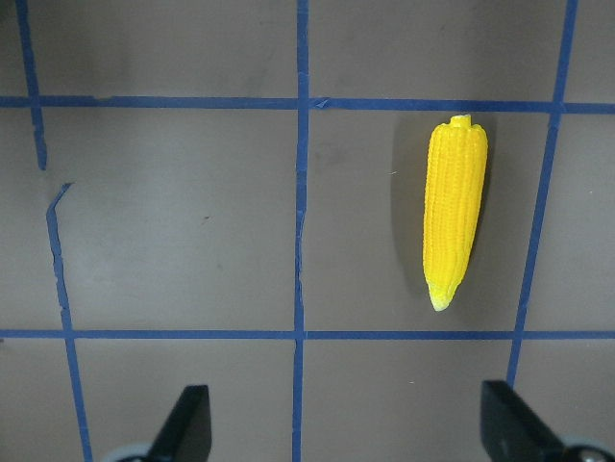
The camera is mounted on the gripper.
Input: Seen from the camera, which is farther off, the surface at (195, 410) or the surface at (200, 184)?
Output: The surface at (200, 184).
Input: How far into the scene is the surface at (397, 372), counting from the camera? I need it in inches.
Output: 19 inches.
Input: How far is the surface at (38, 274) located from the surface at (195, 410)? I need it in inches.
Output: 16 inches.
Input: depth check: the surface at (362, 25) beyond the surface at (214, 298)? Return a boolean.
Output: False
